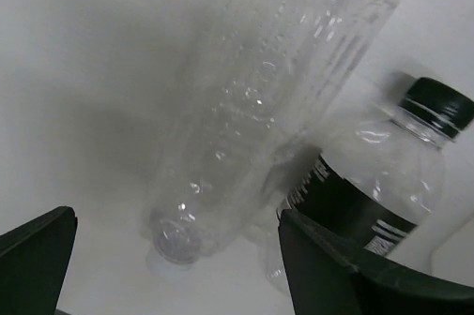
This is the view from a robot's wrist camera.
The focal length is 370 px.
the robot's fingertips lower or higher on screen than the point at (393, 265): higher
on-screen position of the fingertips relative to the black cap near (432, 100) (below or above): below
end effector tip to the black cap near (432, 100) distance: 13.5 centimeters
